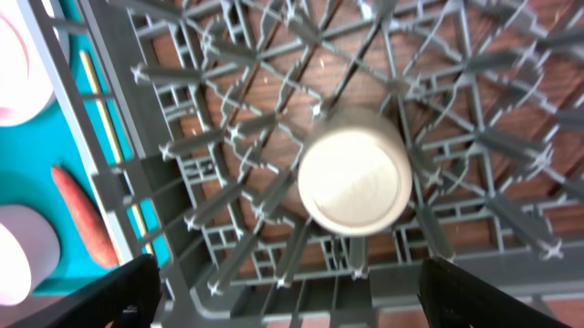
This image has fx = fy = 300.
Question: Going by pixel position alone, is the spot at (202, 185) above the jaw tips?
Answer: Yep.

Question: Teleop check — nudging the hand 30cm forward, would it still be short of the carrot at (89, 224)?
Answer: Nope.

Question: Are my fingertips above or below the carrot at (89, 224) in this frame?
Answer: Below.

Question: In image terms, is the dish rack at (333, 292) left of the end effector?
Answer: Nope.

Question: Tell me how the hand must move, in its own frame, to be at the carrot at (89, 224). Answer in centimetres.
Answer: 22 left, 12 down and 19 forward

